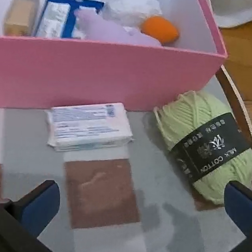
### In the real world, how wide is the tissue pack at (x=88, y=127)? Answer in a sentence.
The tissue pack at (x=88, y=127) measures 4.3cm across.

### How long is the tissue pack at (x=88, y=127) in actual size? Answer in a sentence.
The longest visible dimension of the tissue pack at (x=88, y=127) is 8.3cm.

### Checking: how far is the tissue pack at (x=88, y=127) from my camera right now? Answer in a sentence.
Relative to the camera, the tissue pack at (x=88, y=127) sits at a depth of 28.9cm.

